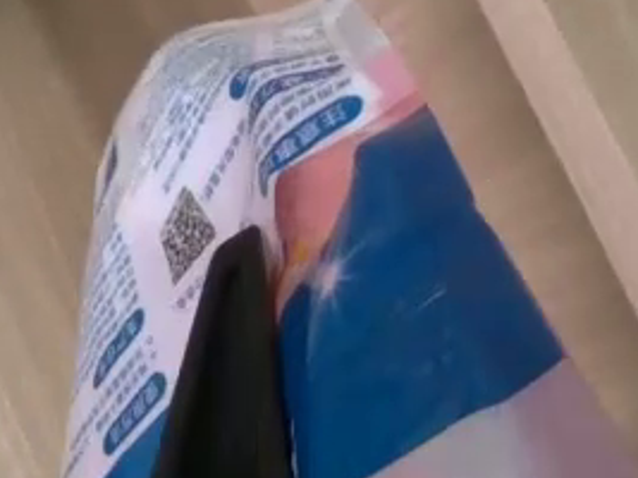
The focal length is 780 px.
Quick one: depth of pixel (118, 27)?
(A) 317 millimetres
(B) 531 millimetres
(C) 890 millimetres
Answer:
(B) 531 millimetres
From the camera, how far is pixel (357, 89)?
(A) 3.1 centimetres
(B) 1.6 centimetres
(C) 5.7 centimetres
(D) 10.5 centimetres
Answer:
(D) 10.5 centimetres
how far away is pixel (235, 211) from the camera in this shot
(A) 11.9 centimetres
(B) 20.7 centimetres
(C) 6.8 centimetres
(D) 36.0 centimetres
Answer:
(A) 11.9 centimetres
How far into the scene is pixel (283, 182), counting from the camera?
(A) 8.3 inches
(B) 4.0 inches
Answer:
(B) 4.0 inches
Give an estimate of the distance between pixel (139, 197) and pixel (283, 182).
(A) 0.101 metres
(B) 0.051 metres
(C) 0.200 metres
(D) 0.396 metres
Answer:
(B) 0.051 metres
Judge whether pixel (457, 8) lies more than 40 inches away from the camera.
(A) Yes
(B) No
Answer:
(B) No
